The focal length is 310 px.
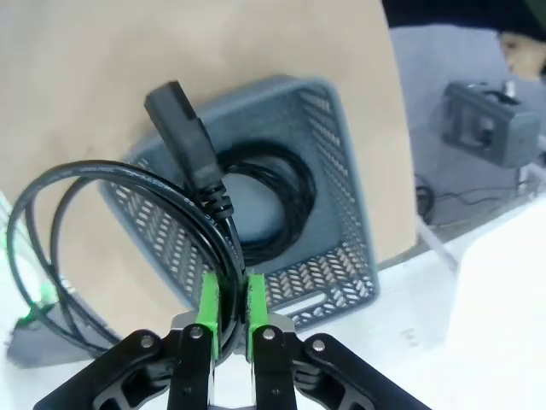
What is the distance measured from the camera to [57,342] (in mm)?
1726

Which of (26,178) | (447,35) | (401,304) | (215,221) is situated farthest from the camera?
(401,304)

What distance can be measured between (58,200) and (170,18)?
291mm

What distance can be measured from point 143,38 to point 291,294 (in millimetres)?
391

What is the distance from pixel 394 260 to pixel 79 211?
164.2 cm

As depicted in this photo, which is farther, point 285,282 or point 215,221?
point 285,282

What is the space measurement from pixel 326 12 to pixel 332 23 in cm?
1.5

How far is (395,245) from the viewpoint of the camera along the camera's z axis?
0.511m

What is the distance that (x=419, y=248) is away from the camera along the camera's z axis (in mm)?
1663

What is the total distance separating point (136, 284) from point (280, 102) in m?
0.362

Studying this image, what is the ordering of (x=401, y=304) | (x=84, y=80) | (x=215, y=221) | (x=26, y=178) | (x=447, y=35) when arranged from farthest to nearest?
(x=401, y=304) → (x=447, y=35) → (x=26, y=178) → (x=84, y=80) → (x=215, y=221)

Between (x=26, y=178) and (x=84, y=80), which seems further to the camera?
(x=26, y=178)

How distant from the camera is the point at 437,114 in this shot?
1.296 meters

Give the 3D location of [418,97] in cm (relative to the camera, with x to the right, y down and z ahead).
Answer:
(66.2, -52.1, 124.7)

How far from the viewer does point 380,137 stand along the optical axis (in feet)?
1.322

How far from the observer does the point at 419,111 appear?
4.214 feet

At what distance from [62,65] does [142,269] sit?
32.2 cm

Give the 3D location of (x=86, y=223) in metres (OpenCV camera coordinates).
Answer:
(-0.273, 0.016, 0.398)

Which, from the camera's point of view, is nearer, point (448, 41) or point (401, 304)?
point (448, 41)

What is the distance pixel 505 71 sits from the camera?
1.194 m

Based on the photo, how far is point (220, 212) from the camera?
129 mm

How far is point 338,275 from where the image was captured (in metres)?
0.441

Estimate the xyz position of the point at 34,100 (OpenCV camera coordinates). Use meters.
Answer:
(-0.306, -0.143, 0.294)
